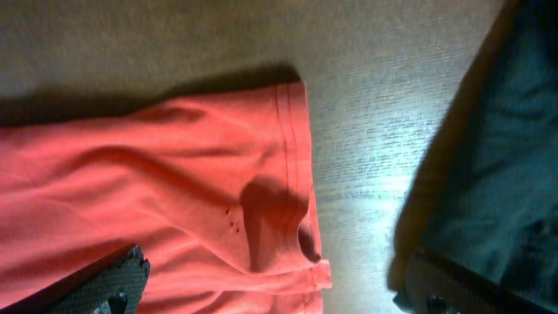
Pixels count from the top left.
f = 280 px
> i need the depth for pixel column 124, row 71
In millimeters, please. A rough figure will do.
approximately 150mm
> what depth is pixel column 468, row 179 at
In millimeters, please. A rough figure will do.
approximately 159mm
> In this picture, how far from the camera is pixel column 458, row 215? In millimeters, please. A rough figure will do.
approximately 167mm
